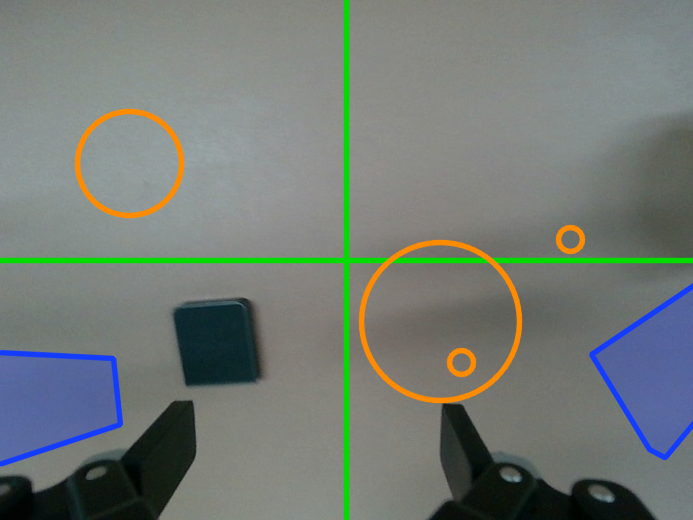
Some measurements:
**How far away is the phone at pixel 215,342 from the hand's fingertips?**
Approximately 26.5cm

